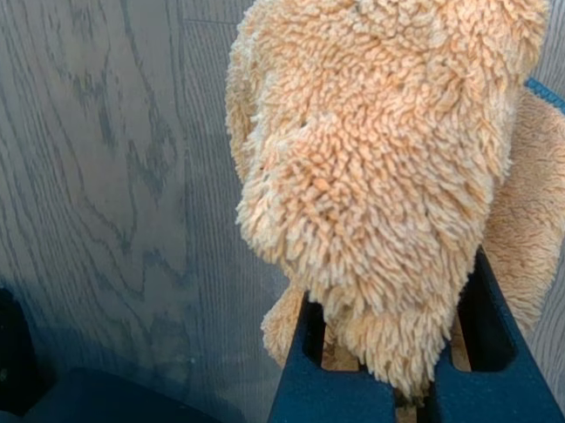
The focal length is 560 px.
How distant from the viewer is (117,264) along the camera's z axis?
1.658ft

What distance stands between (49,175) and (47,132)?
0.036 m

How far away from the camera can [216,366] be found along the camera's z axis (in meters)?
0.544

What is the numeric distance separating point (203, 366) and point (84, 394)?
0.115 m

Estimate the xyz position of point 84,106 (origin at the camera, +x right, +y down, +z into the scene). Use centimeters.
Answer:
(-15.0, -8.0, 44.6)

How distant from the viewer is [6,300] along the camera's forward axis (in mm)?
509

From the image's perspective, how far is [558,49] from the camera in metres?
0.384

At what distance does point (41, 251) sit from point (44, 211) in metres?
0.040

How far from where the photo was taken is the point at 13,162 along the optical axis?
474 millimetres

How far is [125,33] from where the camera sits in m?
0.418

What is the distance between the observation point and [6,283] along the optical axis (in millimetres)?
528

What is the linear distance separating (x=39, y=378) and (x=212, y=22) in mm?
385

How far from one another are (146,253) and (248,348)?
0.422 feet

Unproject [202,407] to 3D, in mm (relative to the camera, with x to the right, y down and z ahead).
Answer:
(-79, 195, 567)

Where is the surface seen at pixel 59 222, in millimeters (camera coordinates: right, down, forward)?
(-186, 9, 493)

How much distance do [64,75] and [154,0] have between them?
0.302ft

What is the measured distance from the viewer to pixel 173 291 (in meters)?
0.511

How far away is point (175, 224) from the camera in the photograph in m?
0.481
